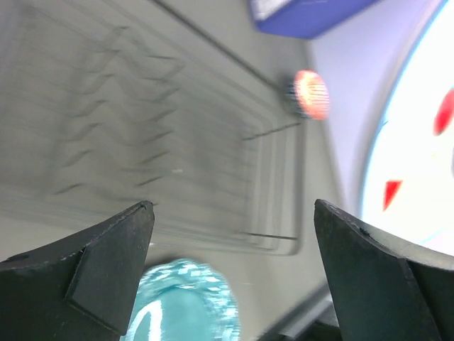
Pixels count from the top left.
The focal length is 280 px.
1. If you covered the right half of this photo with your hand, would most of the dish rack at (114, 121) still be visible?
yes
2. Which side of the frame should the arm head for if it wants to touch the dish rack at (114, 121): left or right?
left
